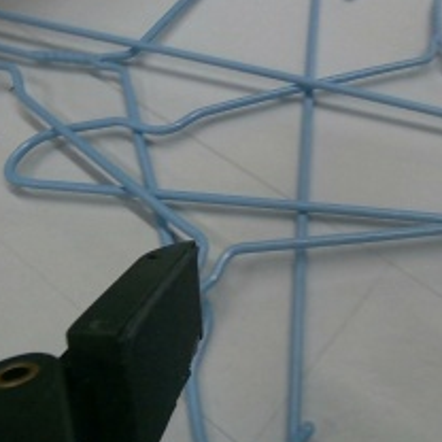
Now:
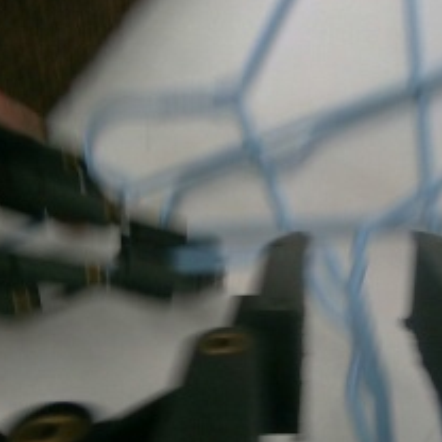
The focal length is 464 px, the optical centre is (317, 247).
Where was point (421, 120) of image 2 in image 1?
[307, 118]
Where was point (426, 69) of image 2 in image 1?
[318, 71]
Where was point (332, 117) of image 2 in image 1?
[221, 99]
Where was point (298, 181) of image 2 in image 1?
[174, 151]
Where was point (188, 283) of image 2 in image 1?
moved
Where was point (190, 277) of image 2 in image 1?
moved
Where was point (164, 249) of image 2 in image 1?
moved
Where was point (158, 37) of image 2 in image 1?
out of view
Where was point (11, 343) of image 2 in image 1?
out of view
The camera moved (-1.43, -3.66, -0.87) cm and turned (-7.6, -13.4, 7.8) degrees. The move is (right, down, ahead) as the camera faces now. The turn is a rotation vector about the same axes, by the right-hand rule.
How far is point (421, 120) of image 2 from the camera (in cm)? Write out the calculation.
Match in image 1: (307, 118)
Lens distortion: small
With the camera's turn undone = (307, 118) rotated by (7.6, 13.4, -7.8) degrees = (396, 41)
Disparity in y = 41 - 120 = -79 px
Pixels from centre = 41 - 247 = -206 px
Depth = (focal length × move down - pixels from centre × move ahead) / disparity = (464 × (-3.66) - (-206) × (-0.87)) / (-79) = (-1698.24 - 179.22) / (-79) = -1877.46 / (-79) = 23.8 cm
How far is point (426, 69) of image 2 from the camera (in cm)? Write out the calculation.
Match in image 1: (318, 71)
Lens distortion: small
With the camera's turn undone = (318, 71) rotated by (7.6, 13.4, -7.8) degrees = (401, -15)
Disparity in y = -15 - 69 = -84 px
Pixels from centre = -15 - 247 = -262 px
Depth = (focal length × move down - pixels from centre × move ahead) / disparity = (464 × (-3.66) - (-262) × (-0.87)) / (-84) = (-1698.24 - 227.94) / (-84) = -1926.18 / (-84) = 22.9 cm
